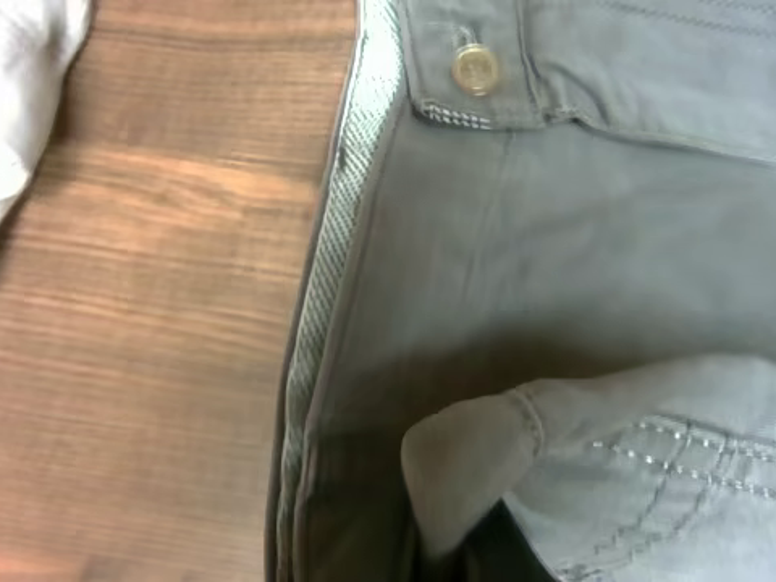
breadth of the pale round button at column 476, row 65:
1.6 cm
